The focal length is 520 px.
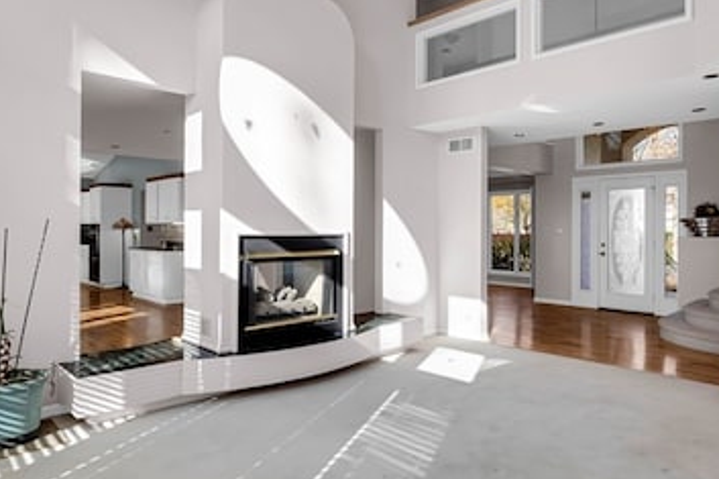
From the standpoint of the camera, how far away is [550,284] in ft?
28.9

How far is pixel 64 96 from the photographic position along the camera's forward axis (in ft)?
12.1

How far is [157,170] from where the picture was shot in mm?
10051

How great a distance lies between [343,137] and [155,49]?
5.60 ft

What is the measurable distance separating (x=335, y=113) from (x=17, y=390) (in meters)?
3.15

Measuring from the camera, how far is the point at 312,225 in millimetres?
4628

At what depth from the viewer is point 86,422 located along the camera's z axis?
3539 mm

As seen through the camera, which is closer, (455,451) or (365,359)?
(455,451)

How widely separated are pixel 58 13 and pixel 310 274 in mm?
2715

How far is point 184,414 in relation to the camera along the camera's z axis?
3.68m

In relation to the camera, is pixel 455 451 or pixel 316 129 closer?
pixel 455 451

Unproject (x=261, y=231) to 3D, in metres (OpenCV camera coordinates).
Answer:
(-0.78, -0.08, 4.29)

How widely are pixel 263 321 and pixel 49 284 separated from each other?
1517mm

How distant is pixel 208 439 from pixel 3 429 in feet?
3.74

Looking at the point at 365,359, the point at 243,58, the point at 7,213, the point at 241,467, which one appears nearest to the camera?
the point at 241,467

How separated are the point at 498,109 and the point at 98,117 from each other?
4152 millimetres

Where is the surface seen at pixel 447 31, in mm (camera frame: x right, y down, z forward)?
(989, -2317, 5677)

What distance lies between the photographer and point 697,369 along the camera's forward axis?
185 inches

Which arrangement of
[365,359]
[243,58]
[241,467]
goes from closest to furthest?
1. [241,467]
2. [243,58]
3. [365,359]

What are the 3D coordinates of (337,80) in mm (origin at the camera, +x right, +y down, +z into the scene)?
(-192, -1487, 4822)

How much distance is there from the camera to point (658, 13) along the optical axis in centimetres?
405

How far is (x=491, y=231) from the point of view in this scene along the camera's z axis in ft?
36.9

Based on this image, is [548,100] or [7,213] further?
[548,100]
